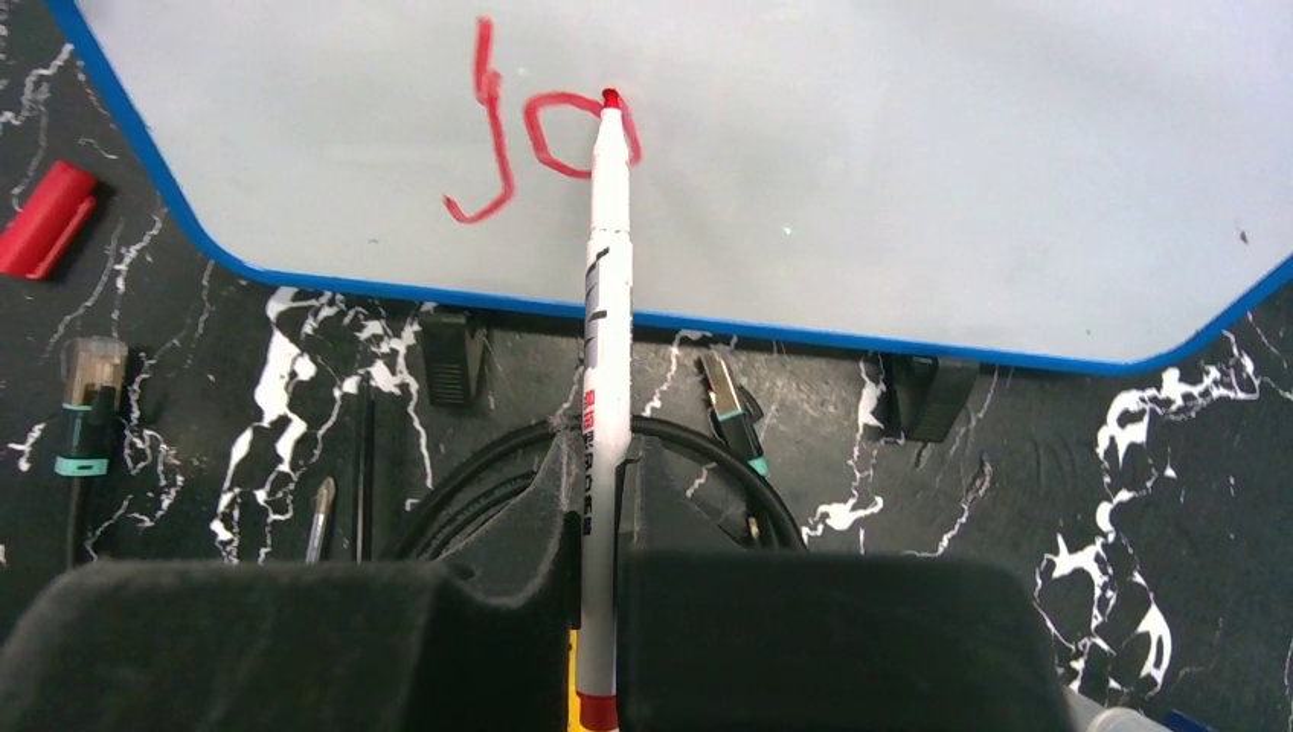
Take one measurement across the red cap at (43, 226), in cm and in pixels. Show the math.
Physical size ~ 4.0 cm
Endpoints: (10, 274), (83, 171)
Size in pixels = sqrt((83 - 10)**2 + (274 - 171)**2) = 126 px
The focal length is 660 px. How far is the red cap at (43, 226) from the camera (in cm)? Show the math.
Depth = focal length * physical size / size in pixels = 660 * 4.0 / 126 = 21.0 cm
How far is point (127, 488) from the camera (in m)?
0.215
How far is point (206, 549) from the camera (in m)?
0.214
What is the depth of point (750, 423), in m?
0.213
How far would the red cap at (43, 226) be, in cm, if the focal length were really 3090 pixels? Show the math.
Depth = focal length * physical size / size in pixels = 3090 * 4.0 / 126 = 98.1 cm
